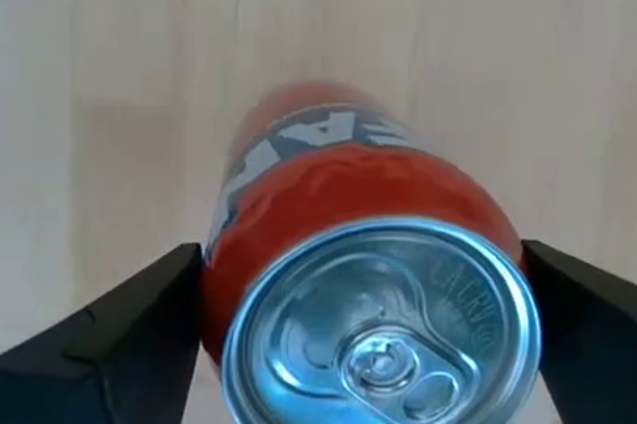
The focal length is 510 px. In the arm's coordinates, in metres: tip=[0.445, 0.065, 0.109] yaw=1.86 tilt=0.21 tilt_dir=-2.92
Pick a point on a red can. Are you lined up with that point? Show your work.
Red can: pixel (356, 282)
Spot straight below the gripper: (357, 274)
Gap right in the image: about -0.003 m
Gap up in the image: about 0.006 m
Image right, in the arm's axes = (cos(yaw), sin(yaw)) = (cos(1.86), sin(1.86)) = (-0.285, 0.958)
Image up, in the arm's axes = (-sin(yaw), cos(yaw)) = (-0.958, -0.285)
Move = gap right * image right + gap up * image up = -0.003 * (-0.285, 0.958) + 0.006 * (-0.958, -0.285) = (-0.005, -0.005) m
Goal = tip + move = (0.445, 0.065) + (-0.005, -0.005) = (0.440, 0.060) m
Distance to move = sqrt((-0.005)^2 + (-0.005)^2) = 0.007 m
Lined up (within 0.02 m)? 0.007 < 0.02, so yes
